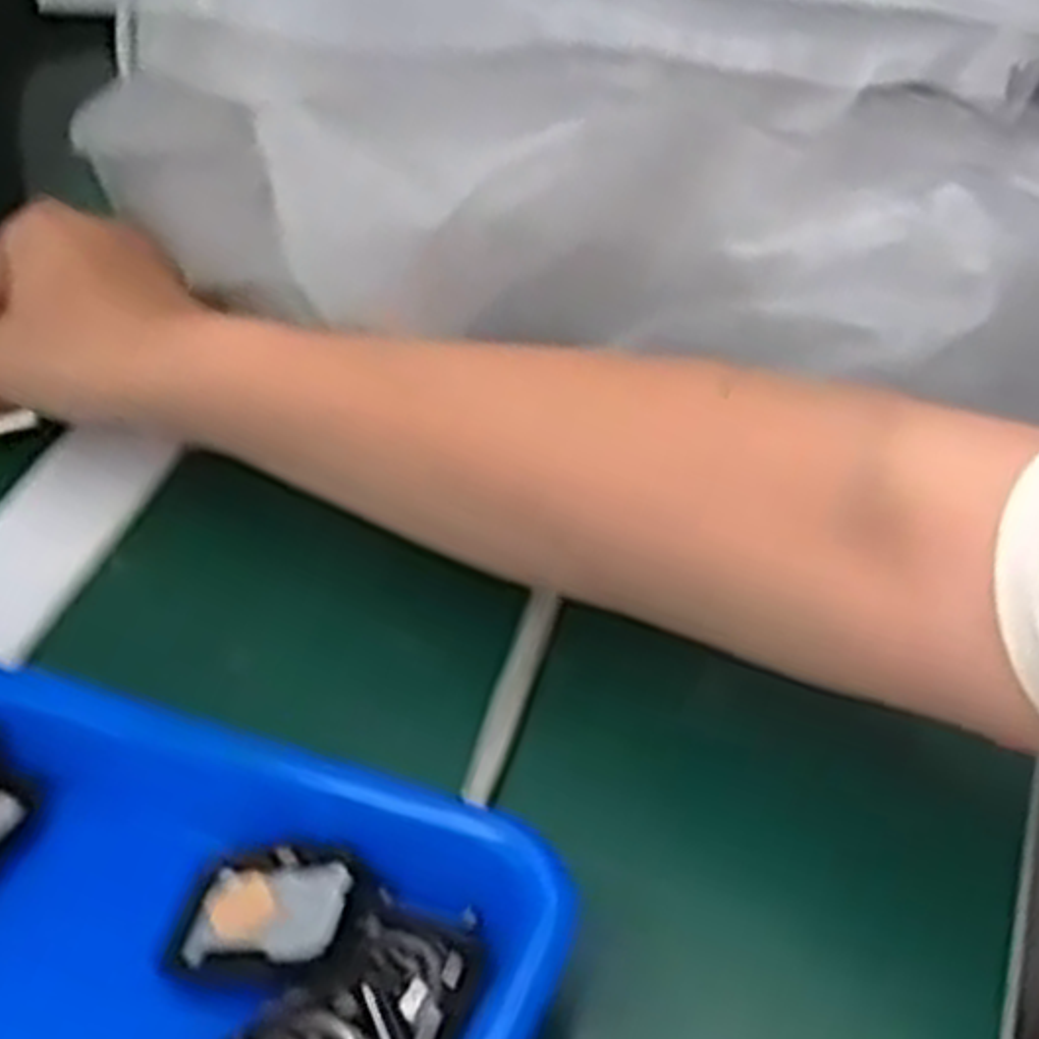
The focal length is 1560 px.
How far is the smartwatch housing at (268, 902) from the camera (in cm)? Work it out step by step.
Edge pixels: (186, 911), (358, 908)
Real size ≈ 4.0 cm
Size in pixels = √((358 - 186)² + (911 - 908)²) = 172 px
Distance = focal length × real size / size in pixels = 1560 × 4.0 / 172 = 36.3 cm
